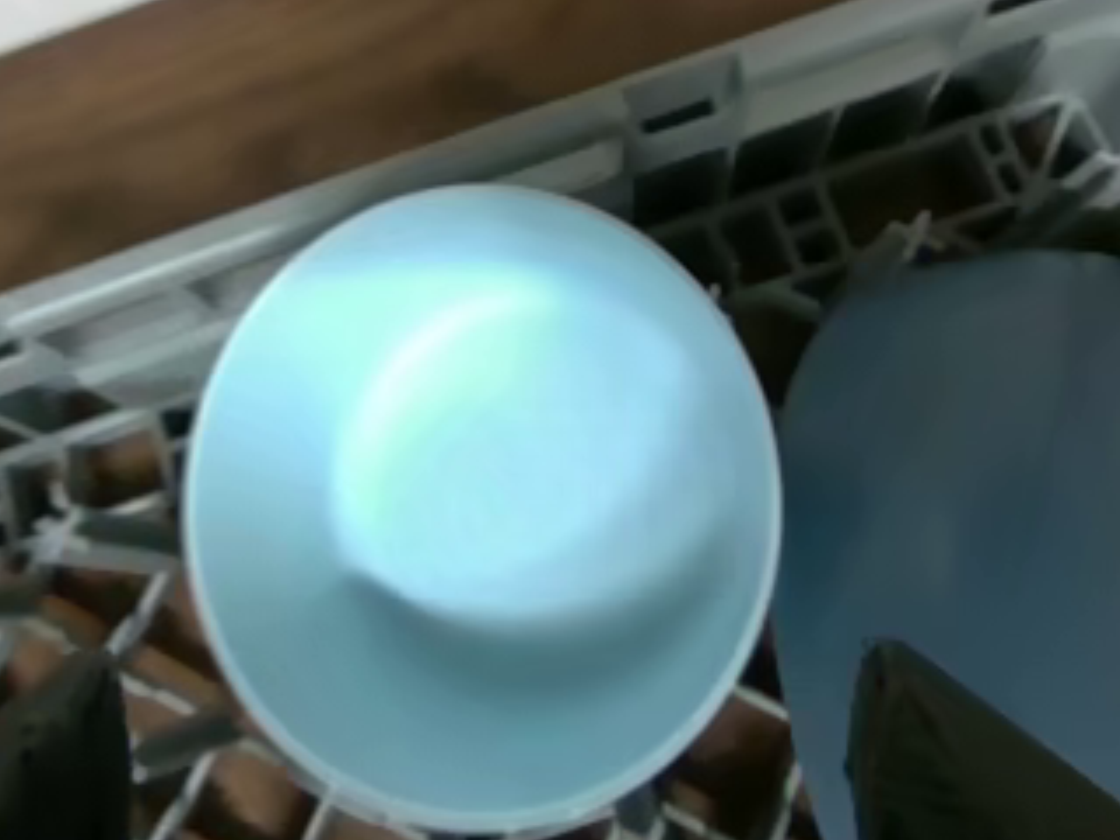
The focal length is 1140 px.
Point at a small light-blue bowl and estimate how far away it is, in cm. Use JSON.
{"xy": [484, 491], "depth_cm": 26.1}
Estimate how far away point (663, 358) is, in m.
0.237
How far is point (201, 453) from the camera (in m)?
0.235
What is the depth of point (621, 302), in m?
0.239
